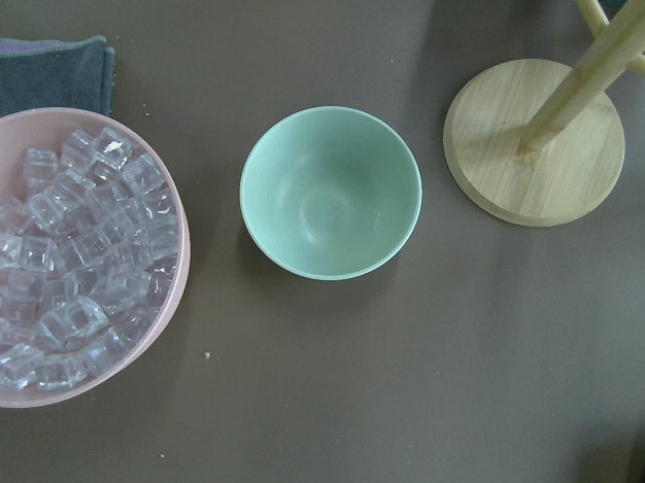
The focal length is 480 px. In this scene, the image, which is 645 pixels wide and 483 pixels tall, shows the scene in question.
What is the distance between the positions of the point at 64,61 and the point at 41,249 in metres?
0.19

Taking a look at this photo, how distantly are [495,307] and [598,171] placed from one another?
5.62 inches

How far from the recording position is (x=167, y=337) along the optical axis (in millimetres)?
390

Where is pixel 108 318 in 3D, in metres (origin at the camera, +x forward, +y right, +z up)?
(0.343, -0.154, -0.056)

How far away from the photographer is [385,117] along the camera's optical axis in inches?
16.68

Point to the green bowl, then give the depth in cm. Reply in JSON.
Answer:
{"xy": [332, 190], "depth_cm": 39.7}

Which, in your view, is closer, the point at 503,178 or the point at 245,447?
the point at 245,447

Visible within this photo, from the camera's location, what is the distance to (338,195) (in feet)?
1.30

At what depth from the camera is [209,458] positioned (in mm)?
369

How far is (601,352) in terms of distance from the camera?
37.5cm

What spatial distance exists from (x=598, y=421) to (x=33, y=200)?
463 millimetres

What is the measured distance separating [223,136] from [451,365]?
0.903ft

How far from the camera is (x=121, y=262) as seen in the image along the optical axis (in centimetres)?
34.8

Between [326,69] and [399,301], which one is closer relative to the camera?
[399,301]

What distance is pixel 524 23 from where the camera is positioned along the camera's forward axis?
1.437 feet

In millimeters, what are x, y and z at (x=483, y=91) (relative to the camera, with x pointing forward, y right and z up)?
(412, 140, 130)

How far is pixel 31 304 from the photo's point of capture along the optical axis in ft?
1.18
